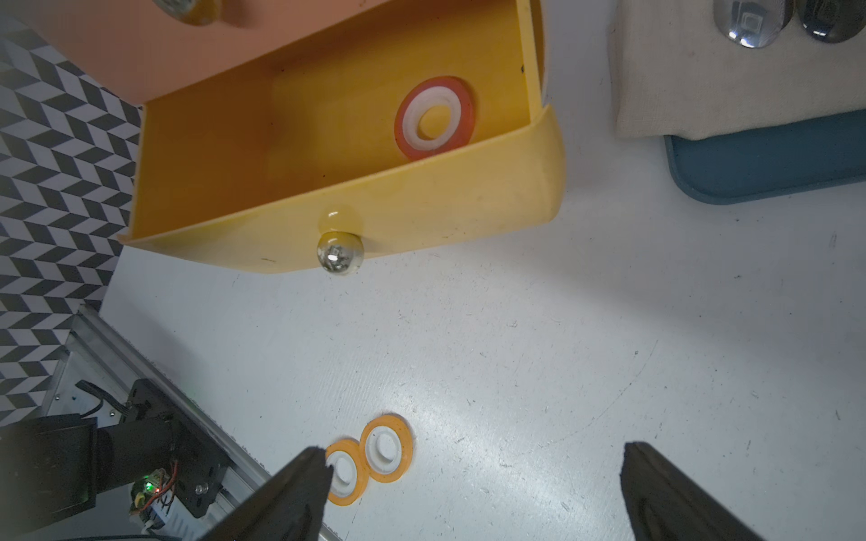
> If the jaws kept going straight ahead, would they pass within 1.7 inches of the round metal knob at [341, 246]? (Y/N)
N
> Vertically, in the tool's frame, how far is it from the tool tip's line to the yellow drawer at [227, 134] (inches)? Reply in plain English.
It's 3.1 inches up.
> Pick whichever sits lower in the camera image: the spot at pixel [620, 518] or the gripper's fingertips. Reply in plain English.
In the camera image, the spot at pixel [620, 518] appears lower than the gripper's fingertips.
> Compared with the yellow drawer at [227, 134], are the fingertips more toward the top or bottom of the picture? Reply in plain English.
The fingertips are nearer the bottom of the picture than the yellow drawer at [227, 134].
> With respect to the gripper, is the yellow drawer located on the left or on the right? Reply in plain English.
Confirmed: left.
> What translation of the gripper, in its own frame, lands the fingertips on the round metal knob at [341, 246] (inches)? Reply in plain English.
Shift 2.4 inches left, 1.4 inches up and 3.1 inches forward.
